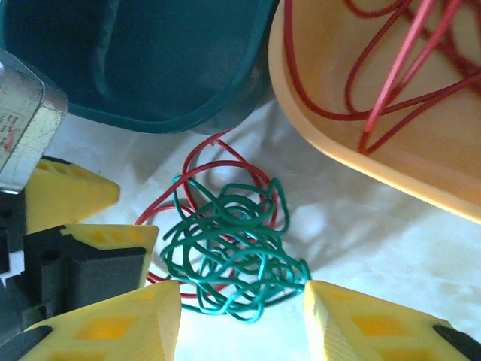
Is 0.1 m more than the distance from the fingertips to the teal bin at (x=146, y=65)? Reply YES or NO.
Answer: NO
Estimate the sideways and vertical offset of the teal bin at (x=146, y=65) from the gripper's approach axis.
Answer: left by 0.068 m / up by 0.057 m
